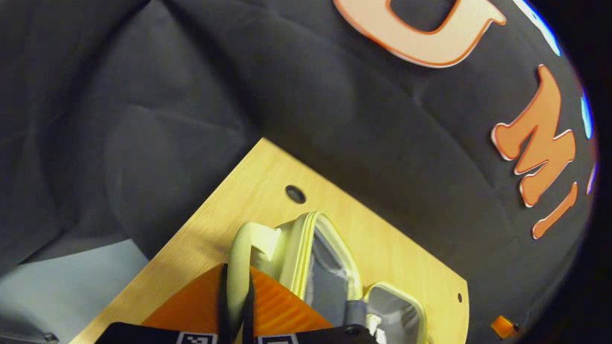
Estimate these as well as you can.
Could you estimate how far the surface at (x=329, y=163) is from the camera? Roughly is fine. Say it as you would aloud.
sixty-two centimetres

Is it the case that the surface at (x=278, y=334) lies farther from the camera than the surface at (x=356, y=76)? (Y/N)
N

distance from camera to the surface at (x=324, y=56)? Roughly is fine. Say it as you would aloud.
forty-three centimetres

Report the point-to-point distance between the surface at (x=376, y=97) and the surface at (x=324, y=56). Roughly is fine. Say it as you would aloud.
fifteen centimetres

